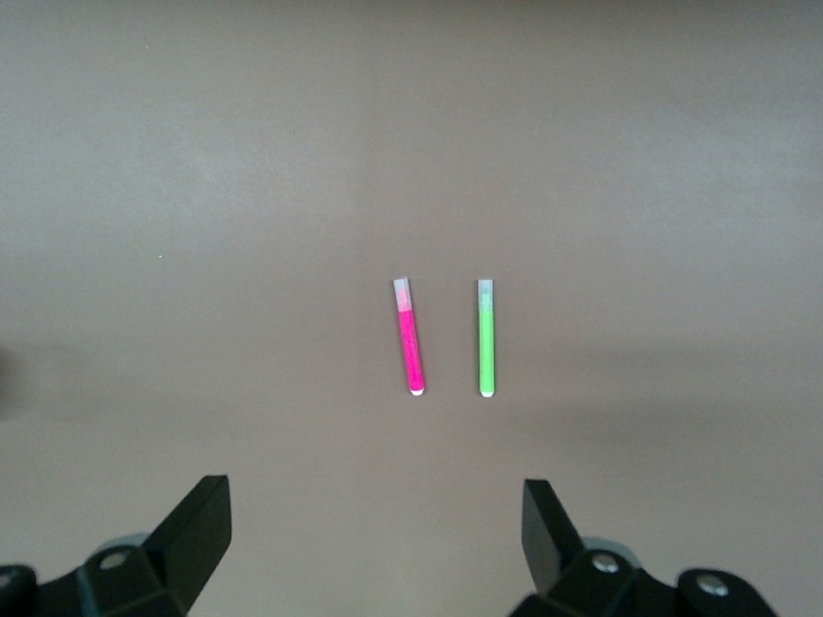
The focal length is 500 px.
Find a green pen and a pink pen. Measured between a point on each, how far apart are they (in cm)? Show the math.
Green pen: pixel (484, 286), depth ≈ 54.5 cm
Pink pen: pixel (401, 286), depth ≈ 55.0 cm
Difference in the image plane ≈ 9.0 cm
Depth difference = 55.0 - 54.5 = 0.5 cm
Distance = sqrt(difference in the image plane^2 + depth difference^2) = sqrt(9.0^2 + 0.5^2) = 9.0 cm
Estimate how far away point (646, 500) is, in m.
0.58
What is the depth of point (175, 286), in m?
0.56
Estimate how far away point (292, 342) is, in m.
0.57
